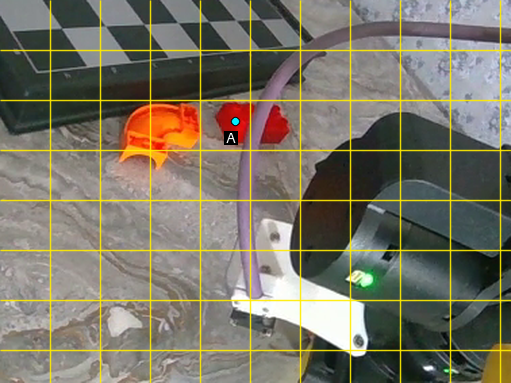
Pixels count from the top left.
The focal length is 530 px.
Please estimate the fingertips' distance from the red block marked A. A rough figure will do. Approx. 38 centimetres.
